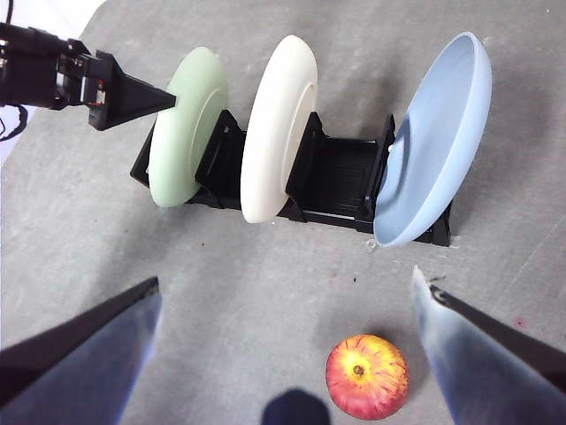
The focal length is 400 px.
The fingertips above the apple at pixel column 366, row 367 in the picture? Yes
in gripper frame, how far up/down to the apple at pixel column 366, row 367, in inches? Down 7.0 in
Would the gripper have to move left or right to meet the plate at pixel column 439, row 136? Right
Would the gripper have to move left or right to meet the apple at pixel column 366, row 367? Right
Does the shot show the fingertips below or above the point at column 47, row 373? Above
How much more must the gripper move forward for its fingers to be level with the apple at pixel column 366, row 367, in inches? 6.2 in
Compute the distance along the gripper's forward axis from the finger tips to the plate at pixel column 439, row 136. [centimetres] 27.3 cm
